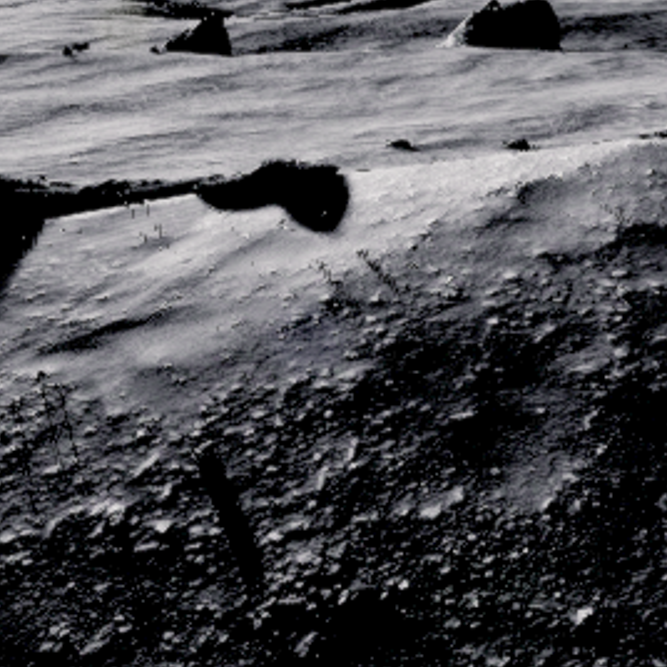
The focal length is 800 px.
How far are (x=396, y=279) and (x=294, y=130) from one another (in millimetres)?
51902

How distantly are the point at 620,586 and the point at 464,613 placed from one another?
0.64m

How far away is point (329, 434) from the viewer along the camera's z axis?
4.54 metres

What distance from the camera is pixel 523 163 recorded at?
7.28m

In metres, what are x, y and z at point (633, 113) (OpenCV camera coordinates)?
(19.13, -14.38, 53.16)

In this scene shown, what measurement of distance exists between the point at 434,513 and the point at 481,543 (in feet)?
0.81

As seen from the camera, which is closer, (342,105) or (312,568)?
(312,568)

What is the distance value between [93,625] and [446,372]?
232cm

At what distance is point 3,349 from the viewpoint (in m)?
5.95

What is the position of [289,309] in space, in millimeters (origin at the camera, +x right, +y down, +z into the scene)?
(-306, -176, 5575)

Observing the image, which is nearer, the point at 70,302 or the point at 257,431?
the point at 257,431

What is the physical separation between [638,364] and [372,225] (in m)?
2.52

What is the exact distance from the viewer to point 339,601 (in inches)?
147

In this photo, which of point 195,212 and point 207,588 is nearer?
point 207,588

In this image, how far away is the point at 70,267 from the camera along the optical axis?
7152 millimetres

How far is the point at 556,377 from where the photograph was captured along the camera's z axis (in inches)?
187

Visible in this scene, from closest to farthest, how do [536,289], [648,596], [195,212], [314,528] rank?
[648,596]
[314,528]
[536,289]
[195,212]

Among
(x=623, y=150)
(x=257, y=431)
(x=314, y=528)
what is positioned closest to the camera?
(x=314, y=528)

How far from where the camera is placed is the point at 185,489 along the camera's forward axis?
4306 mm

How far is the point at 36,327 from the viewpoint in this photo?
6.23 m

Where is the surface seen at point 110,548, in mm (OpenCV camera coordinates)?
(-1088, 1017, 4030)

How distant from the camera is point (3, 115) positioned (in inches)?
2847

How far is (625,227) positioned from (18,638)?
464 cm
